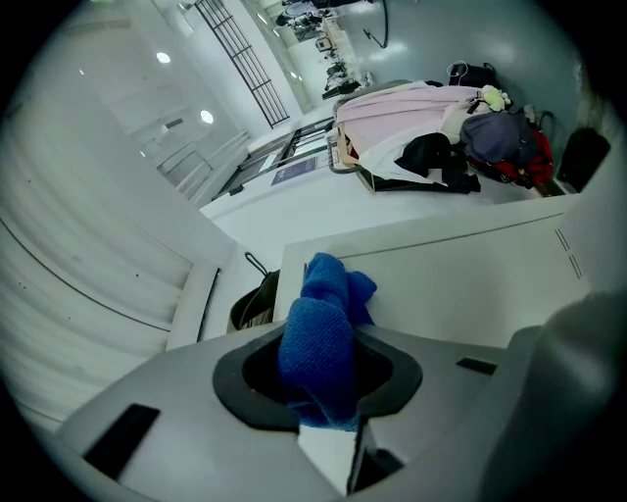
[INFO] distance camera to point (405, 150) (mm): 485
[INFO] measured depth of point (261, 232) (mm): 1014
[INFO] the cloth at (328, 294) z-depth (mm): 94
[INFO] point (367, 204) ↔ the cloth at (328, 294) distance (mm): 792
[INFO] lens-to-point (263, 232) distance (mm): 1003
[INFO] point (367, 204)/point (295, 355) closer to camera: point (295, 355)
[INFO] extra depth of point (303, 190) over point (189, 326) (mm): 436
